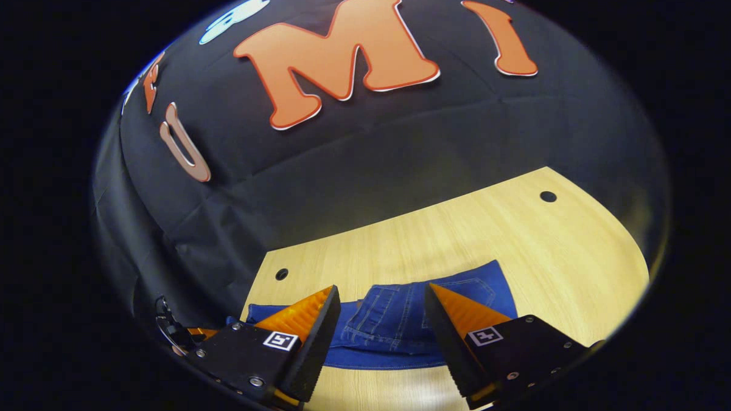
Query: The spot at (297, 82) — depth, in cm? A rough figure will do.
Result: 32
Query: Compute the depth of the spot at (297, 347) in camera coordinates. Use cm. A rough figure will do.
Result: 6
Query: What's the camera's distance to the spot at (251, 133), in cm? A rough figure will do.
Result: 40
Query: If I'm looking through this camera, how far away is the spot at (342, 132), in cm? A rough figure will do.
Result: 40
